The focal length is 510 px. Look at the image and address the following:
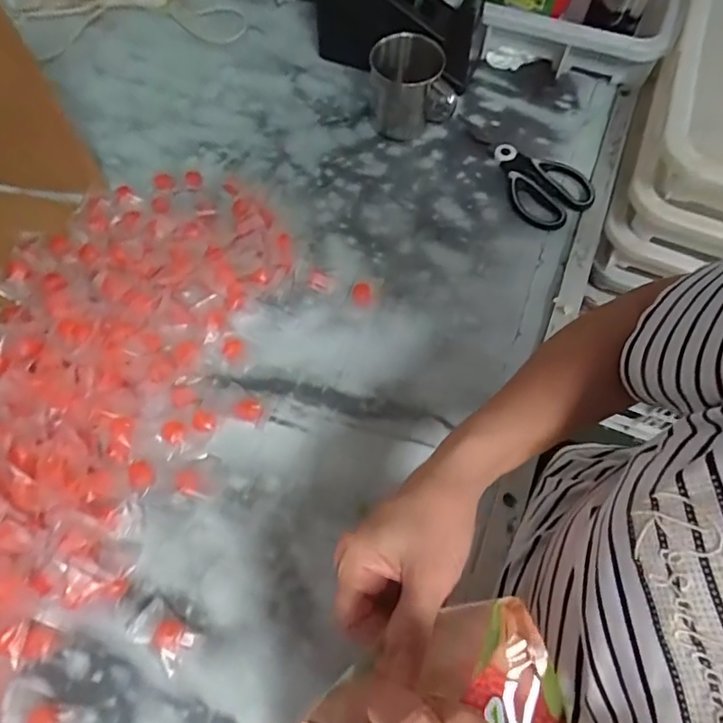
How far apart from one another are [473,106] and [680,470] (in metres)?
0.540

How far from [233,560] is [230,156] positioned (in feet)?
1.479

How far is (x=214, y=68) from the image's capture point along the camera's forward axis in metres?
0.647

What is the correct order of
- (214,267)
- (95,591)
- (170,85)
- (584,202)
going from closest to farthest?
(95,591)
(214,267)
(584,202)
(170,85)

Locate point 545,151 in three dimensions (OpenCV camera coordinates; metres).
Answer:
(0.216, -0.245, 0.593)

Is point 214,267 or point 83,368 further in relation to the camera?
point 214,267

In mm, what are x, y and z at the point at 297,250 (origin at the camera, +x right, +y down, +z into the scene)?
(-68, -117, 531)

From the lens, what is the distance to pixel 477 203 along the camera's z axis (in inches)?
22.36

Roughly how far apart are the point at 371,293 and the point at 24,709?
0.431m

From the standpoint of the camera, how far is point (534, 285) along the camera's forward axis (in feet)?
1.740

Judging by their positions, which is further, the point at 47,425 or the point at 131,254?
the point at 131,254

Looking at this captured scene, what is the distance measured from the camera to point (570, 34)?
590 millimetres

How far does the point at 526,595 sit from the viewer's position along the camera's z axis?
35.0cm

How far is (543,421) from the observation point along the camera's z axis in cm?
32.1

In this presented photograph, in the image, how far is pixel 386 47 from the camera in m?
0.558

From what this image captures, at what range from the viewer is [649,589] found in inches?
9.14

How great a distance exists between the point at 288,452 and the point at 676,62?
0.638 meters

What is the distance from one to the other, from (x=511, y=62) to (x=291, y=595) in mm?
677

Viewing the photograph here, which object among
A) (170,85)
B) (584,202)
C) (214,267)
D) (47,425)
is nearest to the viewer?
(47,425)

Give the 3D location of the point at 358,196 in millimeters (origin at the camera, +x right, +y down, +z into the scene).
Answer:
(-4, -189, 580)

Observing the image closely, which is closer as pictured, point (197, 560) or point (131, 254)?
point (197, 560)

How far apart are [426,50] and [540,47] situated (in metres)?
0.169

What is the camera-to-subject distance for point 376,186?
1.931 feet
